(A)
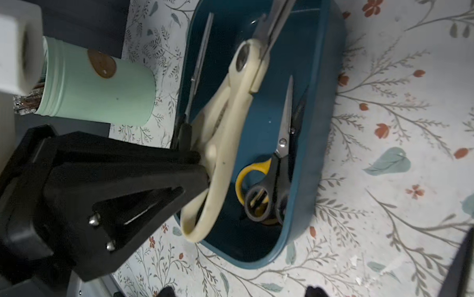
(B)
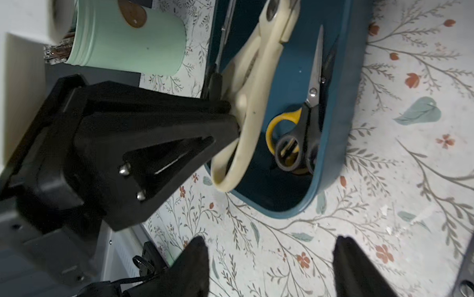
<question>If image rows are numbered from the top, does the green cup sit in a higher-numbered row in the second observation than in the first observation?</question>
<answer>No</answer>
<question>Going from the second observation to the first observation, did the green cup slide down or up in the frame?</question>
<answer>Down</answer>
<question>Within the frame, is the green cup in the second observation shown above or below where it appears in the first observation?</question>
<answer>Above</answer>
